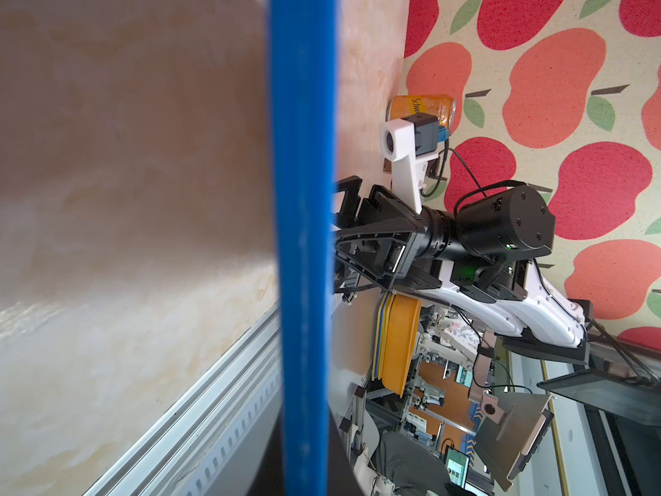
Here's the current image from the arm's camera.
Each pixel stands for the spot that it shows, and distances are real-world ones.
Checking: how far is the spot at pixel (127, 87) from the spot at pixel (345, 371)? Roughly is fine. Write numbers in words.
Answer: twenty-six inches
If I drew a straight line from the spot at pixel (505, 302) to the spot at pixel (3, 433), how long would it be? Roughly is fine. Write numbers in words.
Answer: twenty inches
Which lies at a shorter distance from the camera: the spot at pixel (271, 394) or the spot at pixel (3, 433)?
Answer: the spot at pixel (3, 433)
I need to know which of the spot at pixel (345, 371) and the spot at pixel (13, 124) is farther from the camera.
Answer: the spot at pixel (345, 371)
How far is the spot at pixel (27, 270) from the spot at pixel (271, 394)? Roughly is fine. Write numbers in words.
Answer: twelve inches
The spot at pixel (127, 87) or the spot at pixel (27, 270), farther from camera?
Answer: the spot at pixel (127, 87)
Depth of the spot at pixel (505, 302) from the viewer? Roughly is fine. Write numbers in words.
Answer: seventeen inches
